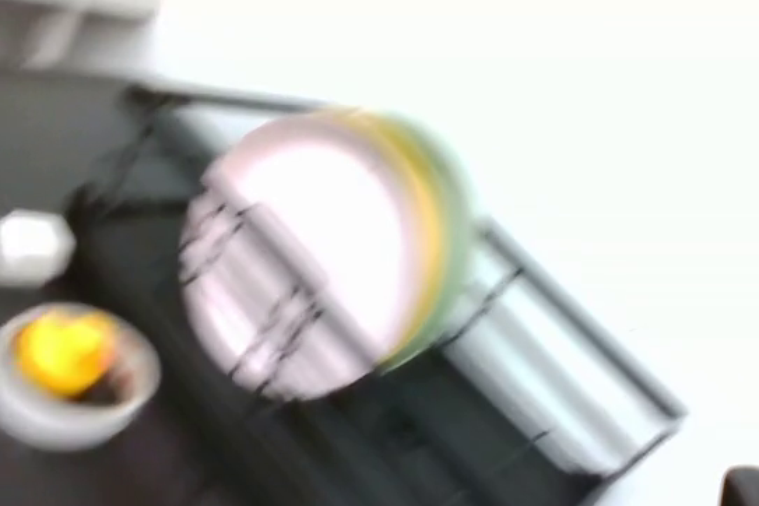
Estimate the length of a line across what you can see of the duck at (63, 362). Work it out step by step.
Physical size ≈ 5.4 cm
Endpoints: (61, 399), (66, 314)
Apparent size = √((66 - 61)² + (399 - 314)²) = 85 px
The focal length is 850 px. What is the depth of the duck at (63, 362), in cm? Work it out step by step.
Distance = focal length · physical size / apparent size = 850 · 5.4 / 85 = 54.0 cm
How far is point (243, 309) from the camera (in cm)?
60.9
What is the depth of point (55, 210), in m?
0.63
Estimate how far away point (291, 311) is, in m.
0.59
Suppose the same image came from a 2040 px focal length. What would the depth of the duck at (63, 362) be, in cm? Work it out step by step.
Distance = focal length · physical size / apparent size = 2040 · 5.4 / 85 = 129.6 cm
